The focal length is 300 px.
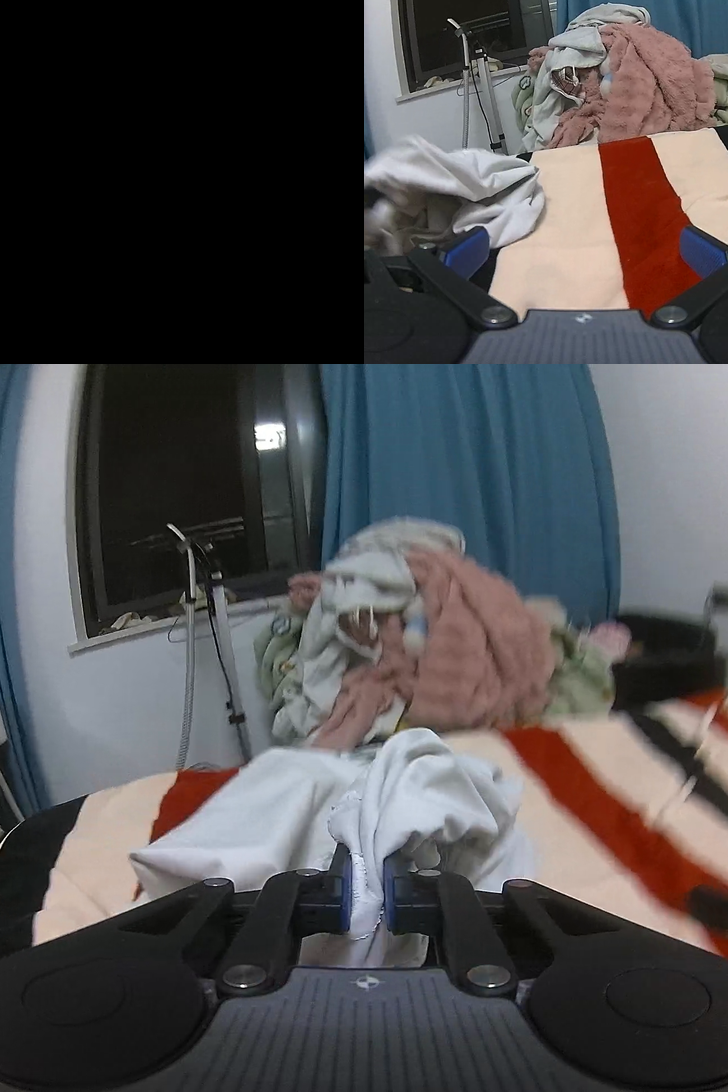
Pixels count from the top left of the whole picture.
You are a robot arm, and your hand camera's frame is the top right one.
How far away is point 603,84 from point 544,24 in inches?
32.03

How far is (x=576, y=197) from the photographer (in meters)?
0.376

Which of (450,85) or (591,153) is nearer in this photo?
(591,153)

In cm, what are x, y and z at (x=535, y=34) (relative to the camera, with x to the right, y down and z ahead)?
(-8.0, -86.9, 161.7)

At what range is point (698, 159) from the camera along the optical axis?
40.2cm

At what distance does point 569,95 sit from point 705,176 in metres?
0.792

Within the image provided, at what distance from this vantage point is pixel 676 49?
99.1 centimetres

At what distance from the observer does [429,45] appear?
164.6cm

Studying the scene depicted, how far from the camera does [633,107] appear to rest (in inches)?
36.35

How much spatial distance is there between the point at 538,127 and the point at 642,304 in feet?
3.379

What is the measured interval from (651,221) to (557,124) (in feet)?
2.913

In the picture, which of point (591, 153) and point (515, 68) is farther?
point (515, 68)

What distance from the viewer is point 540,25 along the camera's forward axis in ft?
5.229

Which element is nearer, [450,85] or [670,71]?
[670,71]

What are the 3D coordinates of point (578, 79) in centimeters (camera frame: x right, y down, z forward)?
(11.7, -38.7, 107.5)

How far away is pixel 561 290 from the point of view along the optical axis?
0.225 m

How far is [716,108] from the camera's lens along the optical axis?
40.97 inches
